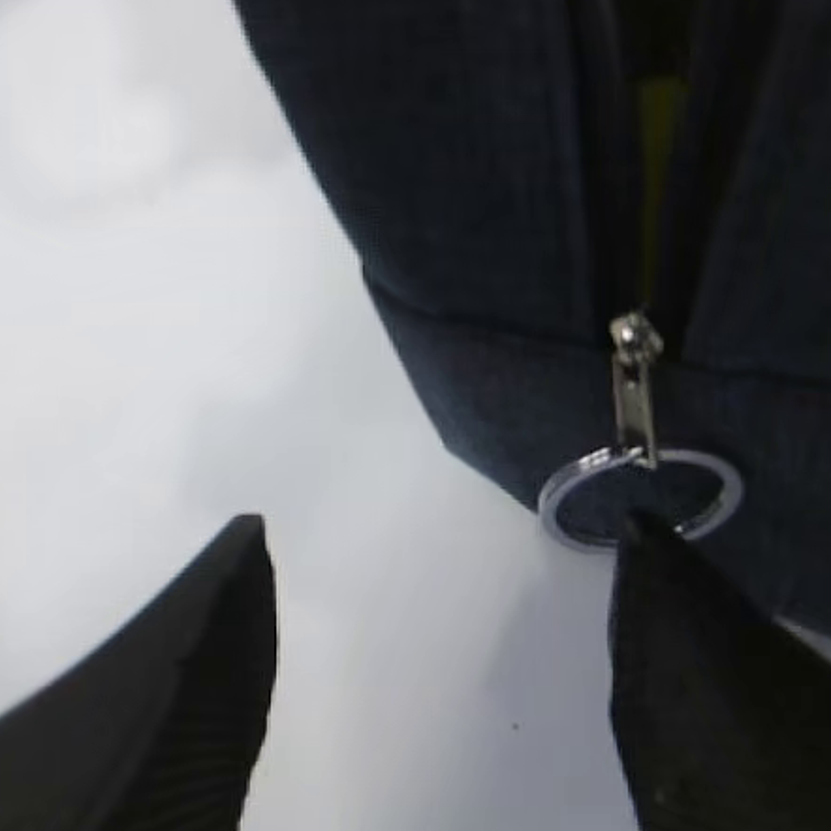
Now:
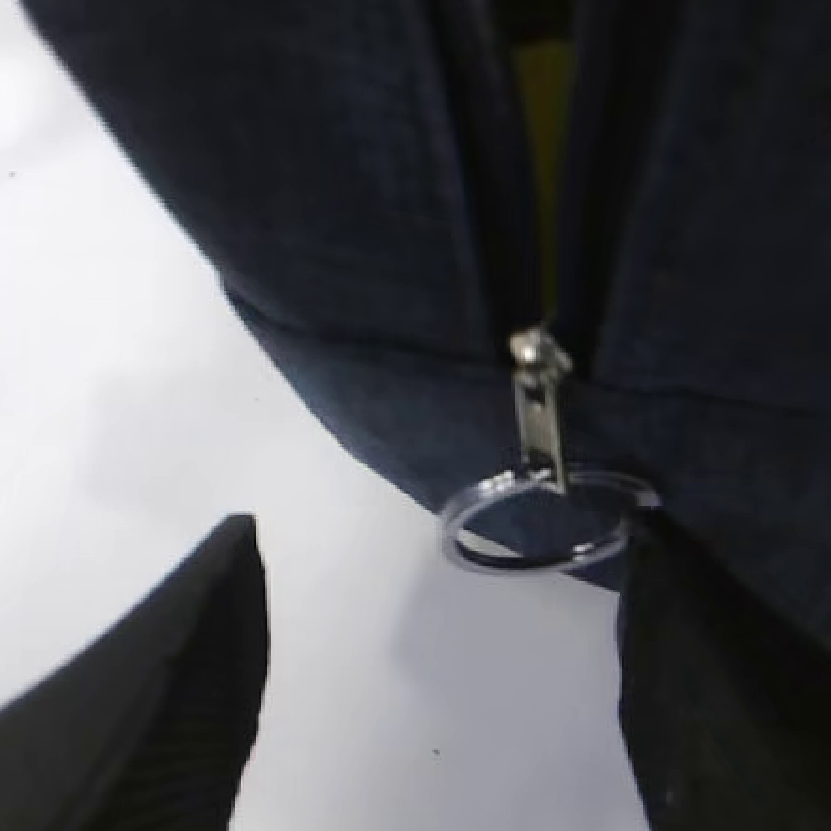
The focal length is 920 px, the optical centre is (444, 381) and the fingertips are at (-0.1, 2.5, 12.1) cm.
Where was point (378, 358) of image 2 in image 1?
[493, 339]
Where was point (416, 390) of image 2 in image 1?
[524, 371]
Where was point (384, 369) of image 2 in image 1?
[497, 350]
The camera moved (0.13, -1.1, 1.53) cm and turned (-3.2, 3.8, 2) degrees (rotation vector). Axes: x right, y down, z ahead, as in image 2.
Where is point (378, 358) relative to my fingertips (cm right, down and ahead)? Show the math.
Same point in image 1: (493, 339)
Lens distortion: small
With the camera's turn undone = (493, 339) rotated by (3.2, -3.8, -2) degrees = (430, 287)
Shift in y = 287 - 358 = -71 px
Pixels from centre = 287 - 381 = -94 px
Depth = (focal length * move down - pixels from centre * move ahead) / shift = (920 * (-1.1) - (-94) * 1.53) / (-71) = (-1012 - (-143.82)) / (-71) = -868.18 / (-71) = 12.2 cm
Right of the camera = (x - centre x) * depth / focal length = (378 - 444) * 12.2 / 920 = -0.9 cm
Down from the camera = (y - centre y) * depth / focal length = (358 - 381) * 12.2 / 920 = -0.3 cm
From the fingertips = (right, down, depth) - fingertips = (-0.9, -0.3, 12.2) - (-0.1, 2.5, 12.1) = (-0.8, -2.8, 0.1) cm
Is that point where the fingertips would close? no
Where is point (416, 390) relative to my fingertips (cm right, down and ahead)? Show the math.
Same point in image 1: (524, 371)
Lens distortion: small
With the camera's turn undone = (524, 371) rotated by (3.2, -3.8, -2) degrees = (462, 318)
Shift in y = 318 - 390 = -72 px
Pixels from centre = 318 - 381 = -63 px
Depth = (focal length * move down - pixels from centre * move ahead) / shift = (920 * (-1.1) - (-63) * 1.53) / (-72) = (-1012 - (-96.39)) / (-72) = -915.61 / (-72) = 12.7 cm
Right of the camera = (x - centre x) * depth / focal length = (416 - 444) * 12.7 / 920 = -0.4 cm
Down from the camera = (y - centre y) * depth / focal length = (390 - 381) * 12.7 / 920 = 0.1 cm
From the fingertips = (right, down, depth) - fingertips = (-0.4, 0.1, 12.7) - (-0.1, 2.5, 12.1) = (-0.3, -2.4, 0.6) cm
Is that point where the fingertips would close? no
